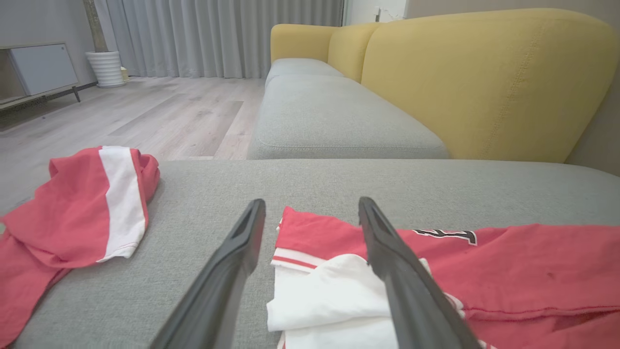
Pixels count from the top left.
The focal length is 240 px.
Compared with point [197, 75], is point [283, 45] farther from the camera? -> No.
At what distance from the camera does point [73, 137] appear? No need to be exact. -> 1.4 m.
Which sits in front relative to the camera, point [69, 287] or point [275, 171]? -> Point [69, 287].
How much extra distance from the camera does point [262, 77] have compared with point [142, 93]? No need to be exact. -> 1.1 m.
